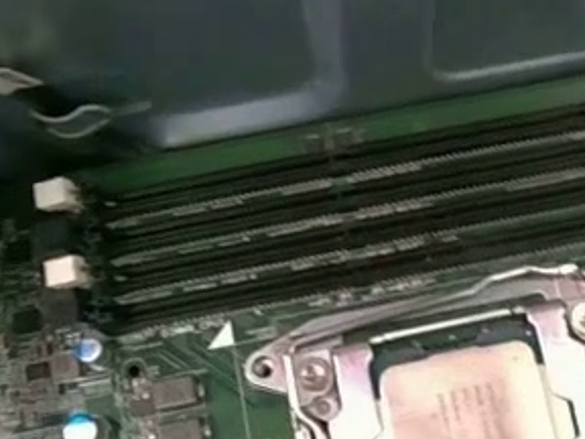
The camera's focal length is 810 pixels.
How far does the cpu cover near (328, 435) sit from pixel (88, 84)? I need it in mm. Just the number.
99

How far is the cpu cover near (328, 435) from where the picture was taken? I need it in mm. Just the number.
191

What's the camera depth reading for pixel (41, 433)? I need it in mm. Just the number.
204

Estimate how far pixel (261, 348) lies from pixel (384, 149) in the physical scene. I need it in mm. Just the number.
61

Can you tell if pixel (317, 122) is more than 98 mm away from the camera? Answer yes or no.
yes

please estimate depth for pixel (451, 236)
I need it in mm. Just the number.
207

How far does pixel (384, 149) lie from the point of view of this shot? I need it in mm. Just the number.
215

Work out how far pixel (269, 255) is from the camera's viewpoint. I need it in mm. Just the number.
209

